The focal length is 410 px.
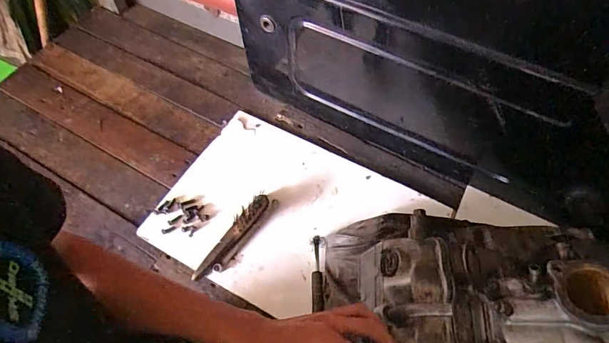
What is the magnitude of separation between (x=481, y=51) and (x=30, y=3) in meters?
1.10

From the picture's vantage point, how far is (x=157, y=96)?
0.99 m

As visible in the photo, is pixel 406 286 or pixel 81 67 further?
pixel 81 67

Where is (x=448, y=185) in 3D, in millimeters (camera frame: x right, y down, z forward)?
(302, 29, 870)

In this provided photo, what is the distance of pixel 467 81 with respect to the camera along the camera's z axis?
2.167 ft

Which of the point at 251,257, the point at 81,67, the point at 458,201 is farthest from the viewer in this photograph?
the point at 81,67

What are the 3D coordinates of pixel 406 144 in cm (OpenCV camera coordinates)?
(21.6, -5.7, 87.6)

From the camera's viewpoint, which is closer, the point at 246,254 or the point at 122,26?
the point at 246,254

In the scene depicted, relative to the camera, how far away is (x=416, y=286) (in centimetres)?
45.2

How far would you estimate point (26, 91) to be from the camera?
3.195 ft

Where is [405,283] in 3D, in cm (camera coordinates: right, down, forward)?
(11.2, 12.3, 45.8)

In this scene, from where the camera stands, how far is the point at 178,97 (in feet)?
3.23

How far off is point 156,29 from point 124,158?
0.40 metres

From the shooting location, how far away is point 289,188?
859 millimetres

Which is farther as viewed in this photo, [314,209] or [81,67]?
[81,67]

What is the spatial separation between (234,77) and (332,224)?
0.47 m

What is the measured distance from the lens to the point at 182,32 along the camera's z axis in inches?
43.18

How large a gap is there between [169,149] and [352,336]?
2.122ft

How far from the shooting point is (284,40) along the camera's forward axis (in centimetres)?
81.0

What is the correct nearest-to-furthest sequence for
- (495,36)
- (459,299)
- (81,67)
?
(459,299) → (495,36) → (81,67)

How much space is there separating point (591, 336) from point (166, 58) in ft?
3.37

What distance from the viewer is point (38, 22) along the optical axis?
3.530 ft

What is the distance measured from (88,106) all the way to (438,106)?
79.5 cm
